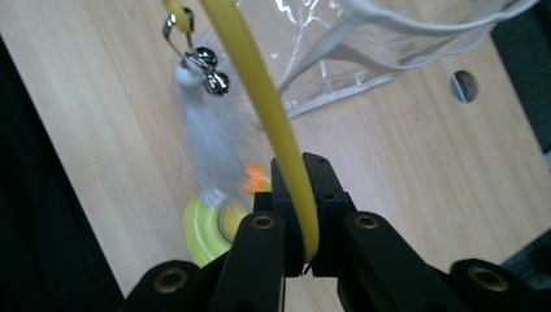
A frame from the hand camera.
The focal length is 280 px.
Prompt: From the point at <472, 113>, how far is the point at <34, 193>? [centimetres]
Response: 61.6 cm

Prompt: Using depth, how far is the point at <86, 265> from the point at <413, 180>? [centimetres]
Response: 45.4 cm

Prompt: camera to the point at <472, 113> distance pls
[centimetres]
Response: 41.5 cm

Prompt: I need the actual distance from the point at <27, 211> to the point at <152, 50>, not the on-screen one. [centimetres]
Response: 26.3 cm

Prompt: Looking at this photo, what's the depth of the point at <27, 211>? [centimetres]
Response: 35.9 cm

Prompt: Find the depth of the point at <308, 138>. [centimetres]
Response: 35.7 cm

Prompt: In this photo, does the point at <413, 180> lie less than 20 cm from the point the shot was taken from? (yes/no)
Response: no

